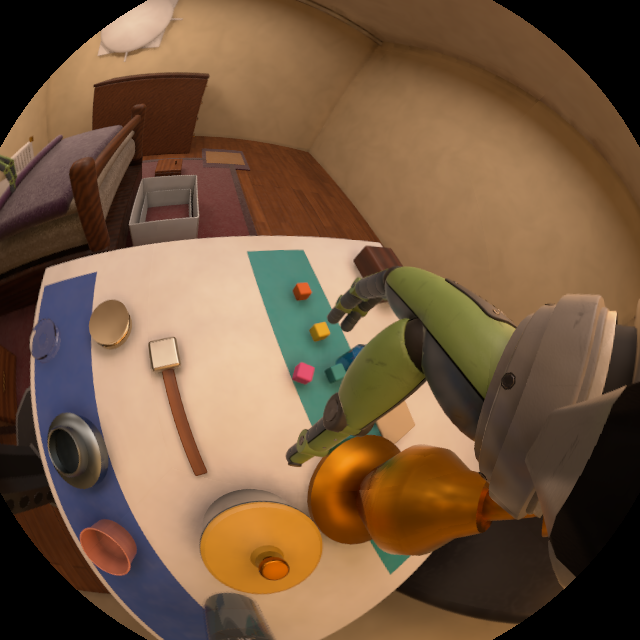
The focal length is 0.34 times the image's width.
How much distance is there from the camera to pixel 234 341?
1.228 ft

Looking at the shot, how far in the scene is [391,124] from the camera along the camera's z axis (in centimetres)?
195.0

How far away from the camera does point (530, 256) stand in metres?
1.240

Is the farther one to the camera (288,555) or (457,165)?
(457,165)

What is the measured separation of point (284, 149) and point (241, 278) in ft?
12.753

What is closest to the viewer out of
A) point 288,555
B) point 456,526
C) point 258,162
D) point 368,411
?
point 368,411

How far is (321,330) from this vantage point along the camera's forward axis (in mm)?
437

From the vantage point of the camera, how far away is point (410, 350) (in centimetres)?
7.5

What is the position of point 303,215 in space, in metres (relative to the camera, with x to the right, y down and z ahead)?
(-0.175, -1.109, 2.142)

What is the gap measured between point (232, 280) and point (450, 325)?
0.440 metres

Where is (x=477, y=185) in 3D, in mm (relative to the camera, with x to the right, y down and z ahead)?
(1543, -1318, 1465)

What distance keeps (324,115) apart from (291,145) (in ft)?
2.787

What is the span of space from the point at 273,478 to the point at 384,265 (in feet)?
1.865

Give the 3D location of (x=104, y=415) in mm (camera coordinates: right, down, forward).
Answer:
(-340, 151, 201)

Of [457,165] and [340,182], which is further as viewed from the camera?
[340,182]

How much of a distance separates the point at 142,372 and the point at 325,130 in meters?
4.373

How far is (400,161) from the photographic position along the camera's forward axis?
206.8cm

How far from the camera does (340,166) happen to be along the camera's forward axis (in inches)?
112.77

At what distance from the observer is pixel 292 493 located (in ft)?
0.940

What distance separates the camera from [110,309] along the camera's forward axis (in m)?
0.255

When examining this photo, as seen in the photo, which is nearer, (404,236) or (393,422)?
(393,422)

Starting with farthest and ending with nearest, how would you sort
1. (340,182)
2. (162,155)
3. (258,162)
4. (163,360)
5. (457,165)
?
(340,182) > (258,162) > (162,155) > (457,165) > (163,360)

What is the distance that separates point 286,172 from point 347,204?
97.3cm
